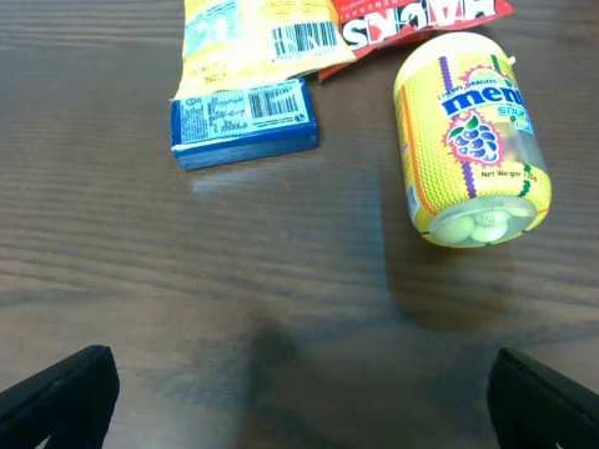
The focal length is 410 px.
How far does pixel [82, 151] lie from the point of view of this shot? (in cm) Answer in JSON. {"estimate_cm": 24.3}
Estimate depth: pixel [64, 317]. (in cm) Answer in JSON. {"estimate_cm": 19.3}
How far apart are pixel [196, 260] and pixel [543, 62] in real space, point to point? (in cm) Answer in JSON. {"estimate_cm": 24.1}
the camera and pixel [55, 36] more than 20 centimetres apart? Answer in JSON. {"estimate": true}
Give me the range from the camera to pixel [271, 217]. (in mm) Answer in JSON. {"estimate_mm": 211}
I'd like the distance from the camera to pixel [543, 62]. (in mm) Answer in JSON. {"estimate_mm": 251}
